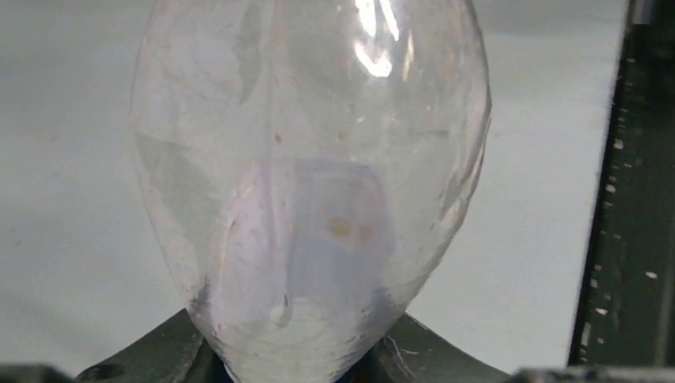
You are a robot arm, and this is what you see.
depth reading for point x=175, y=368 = 71 millimetres
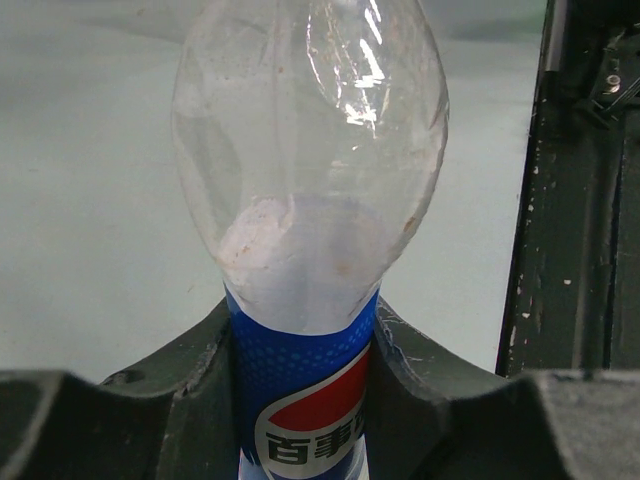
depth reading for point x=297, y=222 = 75 millimetres
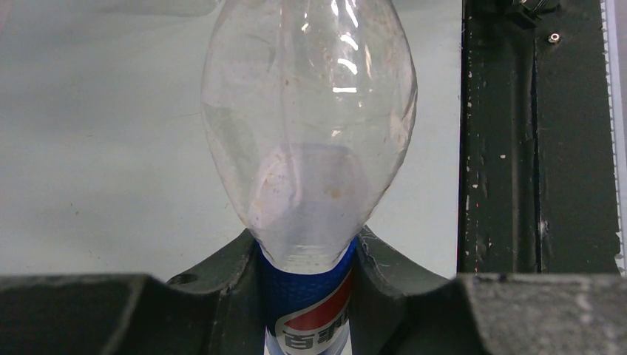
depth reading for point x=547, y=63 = 307 millimetres
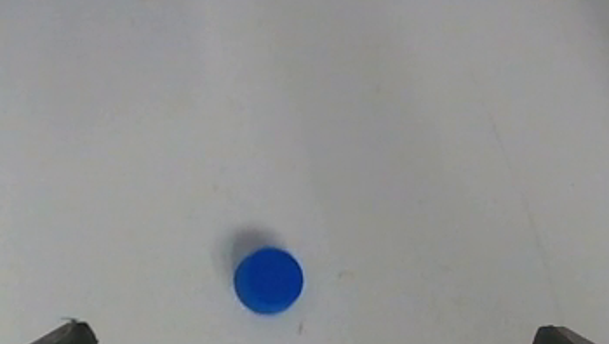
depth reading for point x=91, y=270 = 317 millimetres
